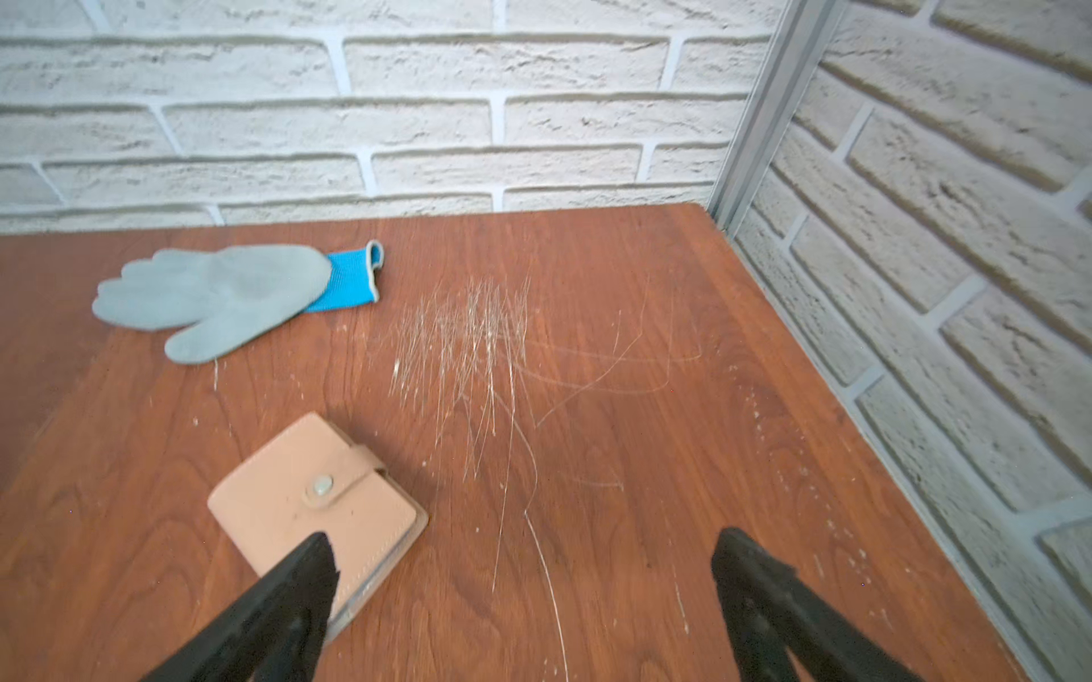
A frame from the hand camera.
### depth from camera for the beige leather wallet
The depth is 9.0 in.

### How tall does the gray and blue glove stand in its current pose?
It stands 1.0 in high.

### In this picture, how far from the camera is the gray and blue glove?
Estimated at 13.1 in.

